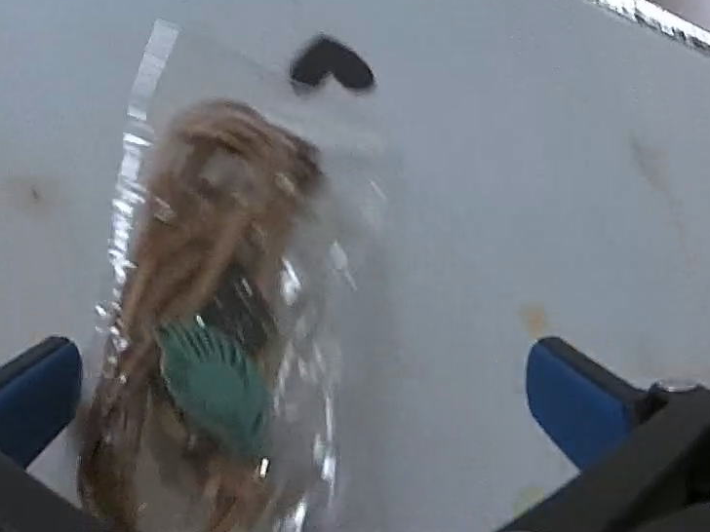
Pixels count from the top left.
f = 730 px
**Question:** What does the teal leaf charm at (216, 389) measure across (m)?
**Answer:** 0.017 m

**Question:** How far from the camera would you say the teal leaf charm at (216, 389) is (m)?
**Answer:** 0.132 m

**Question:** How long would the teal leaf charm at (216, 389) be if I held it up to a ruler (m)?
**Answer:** 0.030 m

